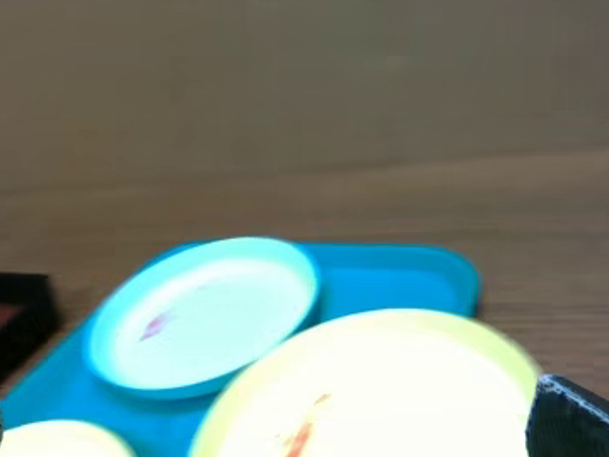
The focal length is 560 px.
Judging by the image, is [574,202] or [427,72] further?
[427,72]

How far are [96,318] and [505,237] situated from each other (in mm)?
348

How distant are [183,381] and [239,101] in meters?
0.405

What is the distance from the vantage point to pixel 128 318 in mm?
465

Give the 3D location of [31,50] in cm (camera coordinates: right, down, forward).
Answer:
(-39.6, -25.8, 76.0)

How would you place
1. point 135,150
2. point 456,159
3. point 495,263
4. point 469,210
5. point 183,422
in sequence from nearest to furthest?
point 183,422 → point 495,263 → point 469,210 → point 456,159 → point 135,150

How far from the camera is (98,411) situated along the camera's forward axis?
1.268 ft

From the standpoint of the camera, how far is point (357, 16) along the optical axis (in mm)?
596

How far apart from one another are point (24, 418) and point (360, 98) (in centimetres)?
46.6

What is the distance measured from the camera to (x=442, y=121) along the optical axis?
2.051 ft

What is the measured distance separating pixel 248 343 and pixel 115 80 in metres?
0.490

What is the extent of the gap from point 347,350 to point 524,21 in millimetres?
386

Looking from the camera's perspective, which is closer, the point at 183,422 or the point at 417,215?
the point at 183,422

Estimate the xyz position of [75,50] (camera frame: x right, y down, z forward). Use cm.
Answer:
(-31.8, -24.8, 73.5)

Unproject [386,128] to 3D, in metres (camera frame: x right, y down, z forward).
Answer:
(0.094, -0.117, 0.649)

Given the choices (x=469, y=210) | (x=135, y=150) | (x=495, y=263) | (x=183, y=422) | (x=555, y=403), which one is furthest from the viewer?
(x=135, y=150)

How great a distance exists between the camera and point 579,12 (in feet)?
1.744

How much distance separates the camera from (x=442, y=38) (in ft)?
1.905

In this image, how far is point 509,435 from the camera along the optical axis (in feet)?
0.954

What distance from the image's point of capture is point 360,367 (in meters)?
0.355

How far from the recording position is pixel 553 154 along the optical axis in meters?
0.589

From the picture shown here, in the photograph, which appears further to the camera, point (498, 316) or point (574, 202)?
point (574, 202)

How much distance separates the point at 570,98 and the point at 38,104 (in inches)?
28.18
